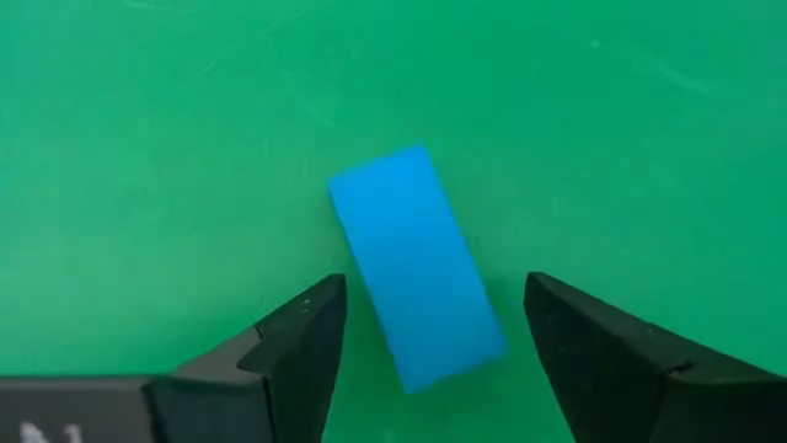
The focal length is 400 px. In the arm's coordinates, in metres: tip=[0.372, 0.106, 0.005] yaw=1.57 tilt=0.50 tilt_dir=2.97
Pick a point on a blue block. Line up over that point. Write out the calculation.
Blue block: at (417, 263)
Where the gripper would land: (433, 294)
Offset right in the picture ≈ -0.005 m
Offset up in the picture ≈ 0.008 m
Picture right, in the arm's axes = (cos(yaw), sin(yaw)) = (cos(1.57), sin(1.57)) = (0.001, 1.000)
Picture up, in the arm's axes = (-sin(yaw), cos(yaw)) = (-1.000, 0.001)
Move = offset right × picture right + offset up × picture up = -0.005 × (0.001, 1.000) + 0.008 × (-1.000, 0.001) = (-0.008, -0.005) m
New position = tip + move = (0.372, 0.106) + (-0.008, -0.005) = (0.364, 0.101) m
Distance to move = √((-0.008)² + (-0.005)²) = 0.009 m
Lined up before the move (within 0.02 m)? 0.009 < 0.02, so yes
